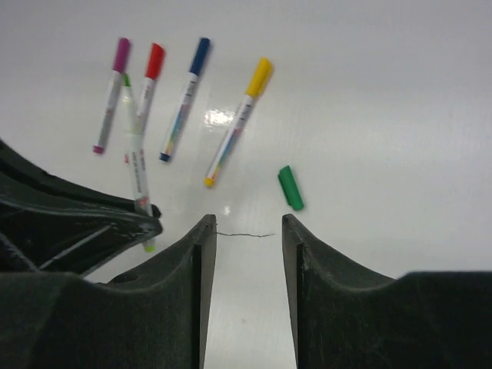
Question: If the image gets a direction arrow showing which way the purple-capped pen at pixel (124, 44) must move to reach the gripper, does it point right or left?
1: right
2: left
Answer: 1

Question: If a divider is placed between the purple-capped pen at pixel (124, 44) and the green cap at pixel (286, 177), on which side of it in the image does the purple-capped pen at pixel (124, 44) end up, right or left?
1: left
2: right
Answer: 1

